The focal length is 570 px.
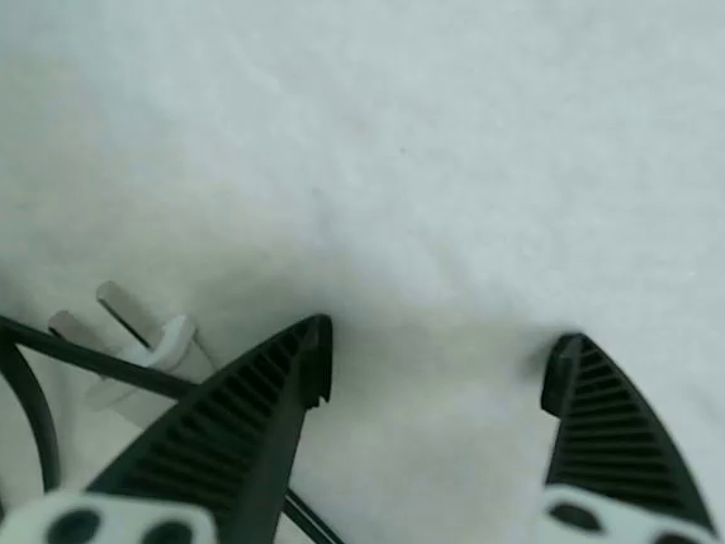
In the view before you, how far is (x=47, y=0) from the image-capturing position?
0.388 ft

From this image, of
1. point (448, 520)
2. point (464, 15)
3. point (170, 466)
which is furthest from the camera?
point (448, 520)

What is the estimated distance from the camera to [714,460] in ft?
0.507

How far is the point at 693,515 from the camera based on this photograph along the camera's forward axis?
80 mm

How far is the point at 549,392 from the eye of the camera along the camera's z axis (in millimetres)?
127

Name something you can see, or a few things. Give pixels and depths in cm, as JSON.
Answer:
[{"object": "white two-prong plug", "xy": [137, 344], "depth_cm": 14.9}]

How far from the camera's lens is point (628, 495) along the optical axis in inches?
3.31

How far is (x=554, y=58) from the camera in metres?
0.117

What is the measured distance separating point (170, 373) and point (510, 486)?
9.8 cm

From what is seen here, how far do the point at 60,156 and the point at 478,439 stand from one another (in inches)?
5.03

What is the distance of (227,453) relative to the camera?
0.302 feet

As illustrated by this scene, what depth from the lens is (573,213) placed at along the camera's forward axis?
13.0cm

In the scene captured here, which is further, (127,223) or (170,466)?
(127,223)

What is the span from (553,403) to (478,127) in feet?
0.201

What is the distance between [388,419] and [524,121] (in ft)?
0.278

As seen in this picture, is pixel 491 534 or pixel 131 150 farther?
pixel 491 534

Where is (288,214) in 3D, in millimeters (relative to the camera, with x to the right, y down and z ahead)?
(-18, -14, 135)

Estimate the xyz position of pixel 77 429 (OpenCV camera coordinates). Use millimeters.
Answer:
(-83, 46, 167)
